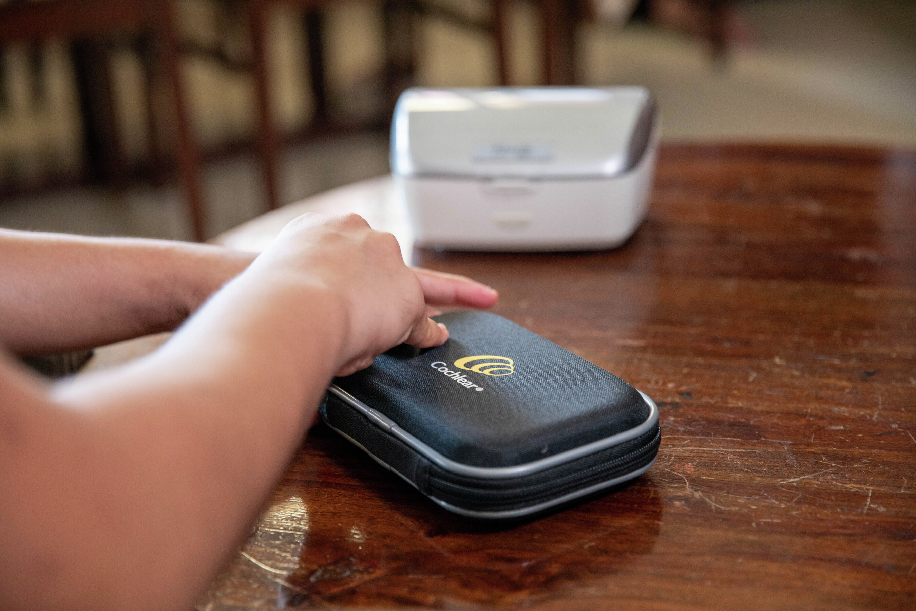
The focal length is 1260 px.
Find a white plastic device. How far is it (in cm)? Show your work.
Location: (525, 165)
Edge pixels: (391, 168), (653, 163)
Size in the image = sqrt((653 - 391)^2 + (168 - 163)^2) = 262 px
True size: about 20.7 cm
Distance from the camera = focal length * true size / size in the image = 1260 * 20.7 / 262 = 99.5 cm
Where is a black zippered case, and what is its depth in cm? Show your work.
Location: (496, 419)
Edge pixels: (326, 399), (659, 441)
Size in the image = sqrt((659 - 326)^2 + (441 - 399)^2) = 336 px
True size: about 16.4 cm
Distance from the camera = focal length * true size / size in the image = 1260 * 16.4 / 336 = 61.5 cm
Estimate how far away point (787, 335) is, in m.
0.801
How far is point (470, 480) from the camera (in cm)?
58.2
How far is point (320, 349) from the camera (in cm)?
55.6
